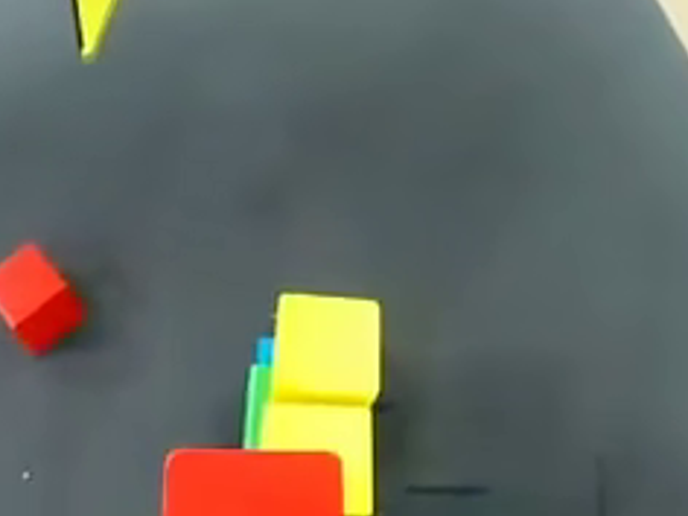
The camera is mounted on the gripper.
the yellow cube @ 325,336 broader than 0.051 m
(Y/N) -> N.
